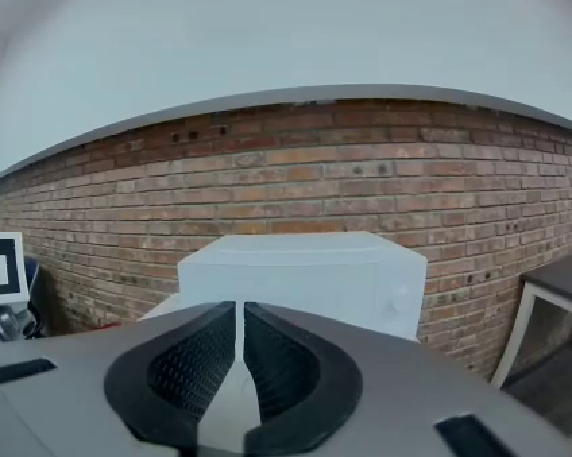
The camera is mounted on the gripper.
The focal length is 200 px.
Of the spot at (66, 111) and the white cabinet at pixel (304, 264), the more remote from the camera is the spot at (66, 111).
In this image, the depth of the spot at (116, 144) is roughly 66.4 cm.
The spot at (391, 229) has a depth from the camera of 68.5 cm.
